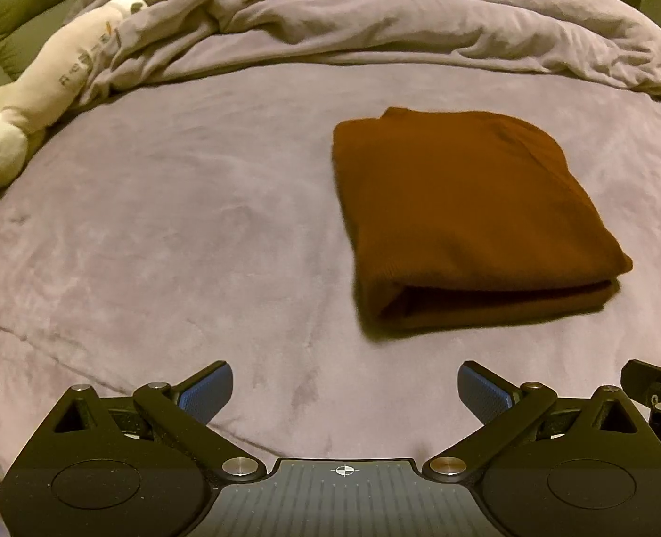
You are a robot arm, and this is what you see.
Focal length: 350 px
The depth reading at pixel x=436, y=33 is 48.6 centimeters.
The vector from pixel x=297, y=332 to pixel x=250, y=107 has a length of 36.1 centimeters.
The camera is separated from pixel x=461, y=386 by 12.9 centimeters.
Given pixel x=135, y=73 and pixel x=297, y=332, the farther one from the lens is pixel x=135, y=73.
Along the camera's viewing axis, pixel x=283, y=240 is 31.3 centimeters out.
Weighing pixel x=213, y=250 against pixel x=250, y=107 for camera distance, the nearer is pixel x=213, y=250.
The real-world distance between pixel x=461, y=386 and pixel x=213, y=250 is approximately 25.4 centimeters.
